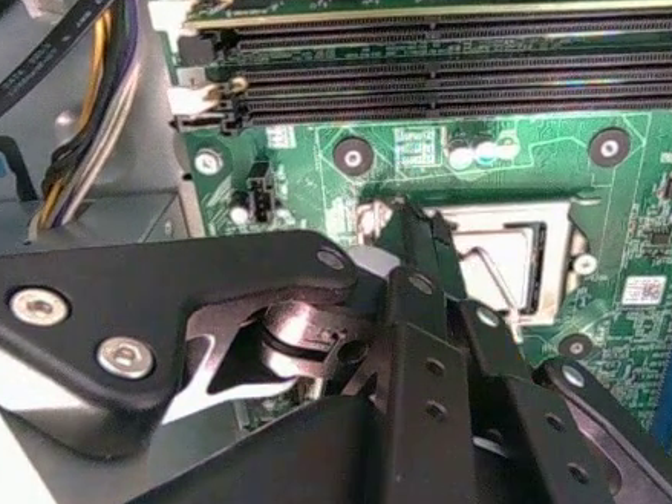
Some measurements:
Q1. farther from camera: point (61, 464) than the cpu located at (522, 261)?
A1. Nope.

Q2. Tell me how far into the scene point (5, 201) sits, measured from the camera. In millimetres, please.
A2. 210 mm.

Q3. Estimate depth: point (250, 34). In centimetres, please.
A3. 16.3 cm.

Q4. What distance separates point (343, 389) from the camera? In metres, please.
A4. 0.106 m.

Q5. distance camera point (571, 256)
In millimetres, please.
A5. 192 mm.

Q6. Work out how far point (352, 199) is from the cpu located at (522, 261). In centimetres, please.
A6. 5.7 cm.

